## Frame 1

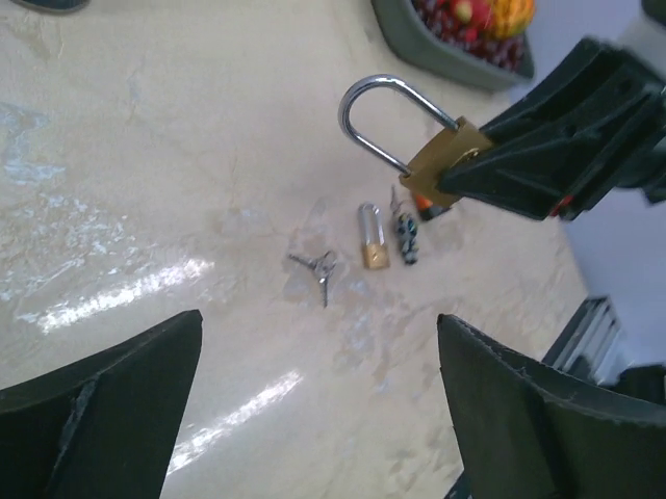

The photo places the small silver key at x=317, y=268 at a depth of 38.9 cm.
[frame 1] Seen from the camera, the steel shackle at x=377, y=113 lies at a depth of 50.0 cm.
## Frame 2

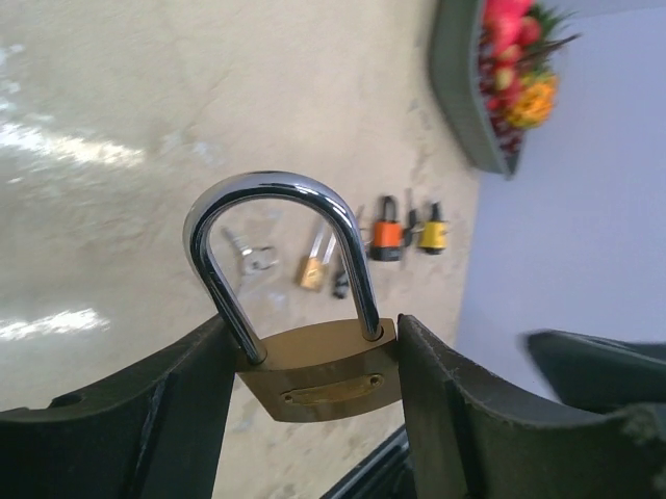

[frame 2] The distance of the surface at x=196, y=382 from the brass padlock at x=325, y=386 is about 5.7 cm.
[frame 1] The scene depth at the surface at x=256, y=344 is 33.3 cm.
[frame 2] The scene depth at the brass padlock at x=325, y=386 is 14.3 cm.
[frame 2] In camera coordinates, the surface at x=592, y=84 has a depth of 68.4 cm.
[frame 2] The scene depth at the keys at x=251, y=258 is 30.0 cm.
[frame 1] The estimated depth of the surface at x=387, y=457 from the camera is 38.9 cm.
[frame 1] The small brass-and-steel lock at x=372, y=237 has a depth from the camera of 44.5 cm.
